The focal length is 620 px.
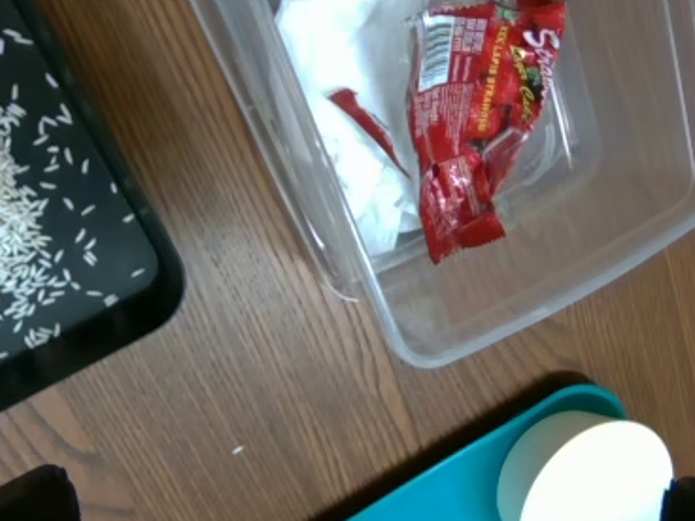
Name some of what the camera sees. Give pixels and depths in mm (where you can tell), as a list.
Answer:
- crumpled napkins (369, 36): 285 mm
- black tray (123, 291): 303 mm
- red snack wrapper (473, 112): 284 mm
- clear tub (652, 225)

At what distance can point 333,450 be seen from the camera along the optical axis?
0.36 m

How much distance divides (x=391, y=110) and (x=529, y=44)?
68 mm

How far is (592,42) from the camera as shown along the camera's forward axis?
339 millimetres

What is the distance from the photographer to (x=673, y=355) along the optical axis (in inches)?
17.19

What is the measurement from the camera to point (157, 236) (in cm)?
30.2

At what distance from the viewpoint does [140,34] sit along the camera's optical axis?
286mm

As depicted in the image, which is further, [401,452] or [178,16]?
[401,452]

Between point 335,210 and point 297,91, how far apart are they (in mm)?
51

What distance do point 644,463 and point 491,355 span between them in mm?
122

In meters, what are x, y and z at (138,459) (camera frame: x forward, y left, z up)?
(0.323, 0.110, -0.105)

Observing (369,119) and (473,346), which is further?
(369,119)

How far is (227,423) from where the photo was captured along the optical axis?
335mm

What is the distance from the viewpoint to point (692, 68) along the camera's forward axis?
27.6 centimetres

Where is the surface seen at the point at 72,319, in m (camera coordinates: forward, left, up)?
(0.298, 0.132, -0.029)

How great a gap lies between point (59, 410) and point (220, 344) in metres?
0.08

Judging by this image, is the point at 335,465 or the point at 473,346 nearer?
the point at 473,346

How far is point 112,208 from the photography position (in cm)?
29.4
